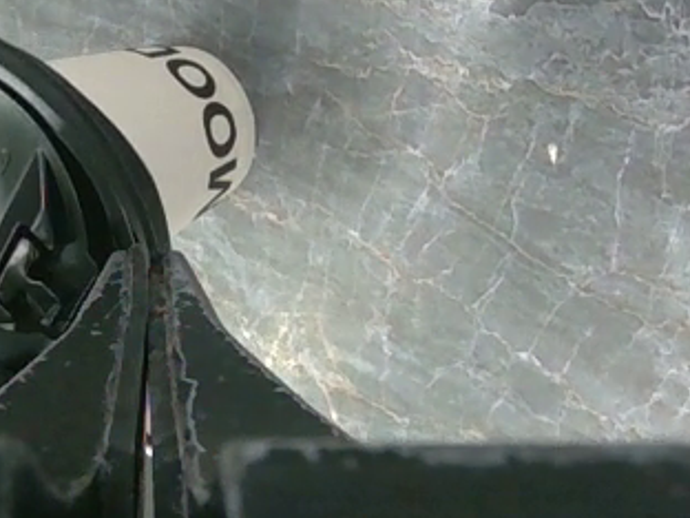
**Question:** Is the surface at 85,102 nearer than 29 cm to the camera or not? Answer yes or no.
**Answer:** yes

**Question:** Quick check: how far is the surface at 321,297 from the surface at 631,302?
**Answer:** 10.8 cm

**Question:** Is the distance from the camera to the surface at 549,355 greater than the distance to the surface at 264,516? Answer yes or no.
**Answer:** yes

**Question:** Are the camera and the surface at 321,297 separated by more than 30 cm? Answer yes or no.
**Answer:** yes

